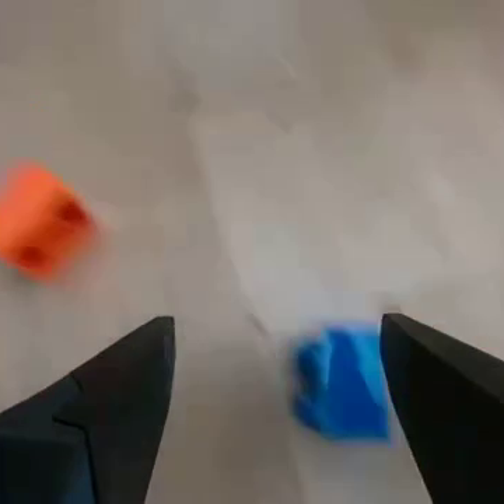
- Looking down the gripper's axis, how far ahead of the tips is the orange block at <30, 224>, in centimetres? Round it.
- Approximately 4 centimetres.
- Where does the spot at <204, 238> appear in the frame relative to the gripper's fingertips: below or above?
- The spot at <204, 238> appears above the gripper's fingertips in the frame.
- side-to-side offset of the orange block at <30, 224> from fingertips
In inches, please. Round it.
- Looks like 3 inches left.
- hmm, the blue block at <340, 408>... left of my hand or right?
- The blue block at <340, 408>? right.
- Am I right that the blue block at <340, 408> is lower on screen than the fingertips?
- Yes.
